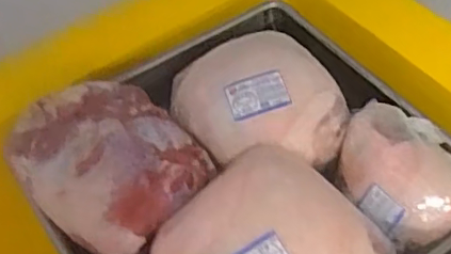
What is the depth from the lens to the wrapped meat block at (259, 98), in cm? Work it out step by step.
Opposite edges: (169, 108), (348, 108)
Physical size across the view: about 32.1 cm
Size in pixels = 348 - 169 = 179 px
Focal length: about 600 px
Distance = focal length * physical size / size in pixels = 600 * 32.1 / 179 = 107.6 cm
